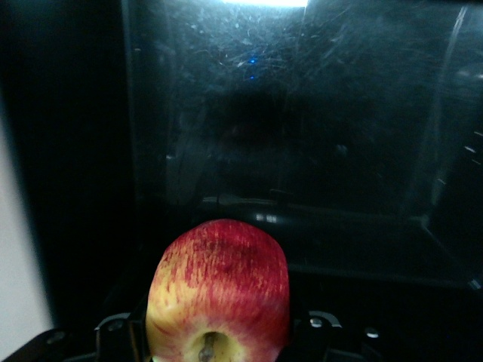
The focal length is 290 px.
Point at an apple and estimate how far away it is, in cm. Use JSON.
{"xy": [219, 301], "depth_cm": 11.1}
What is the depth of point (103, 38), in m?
0.16
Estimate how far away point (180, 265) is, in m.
0.12
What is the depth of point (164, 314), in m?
0.11
